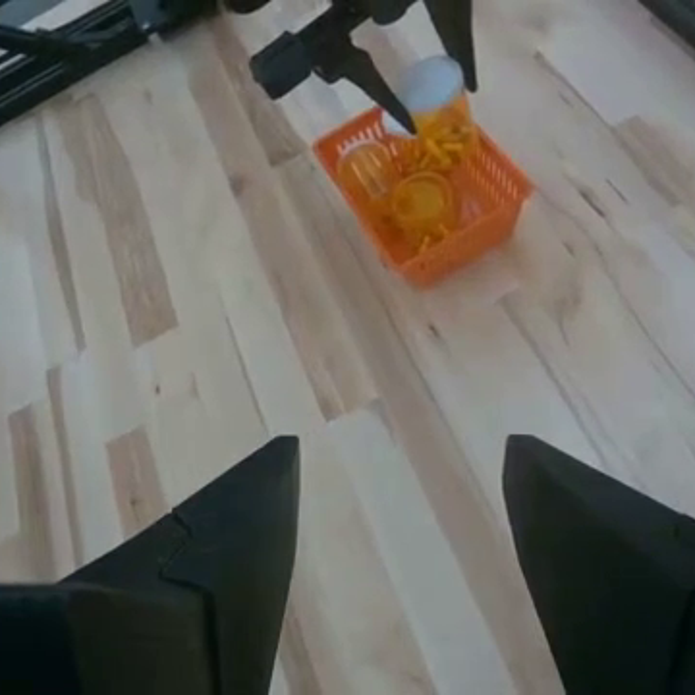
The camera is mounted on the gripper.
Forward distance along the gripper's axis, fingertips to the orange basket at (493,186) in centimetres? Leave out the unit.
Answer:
39.9
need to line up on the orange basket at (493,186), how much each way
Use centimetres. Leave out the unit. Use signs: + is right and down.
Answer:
10.3, -0.6
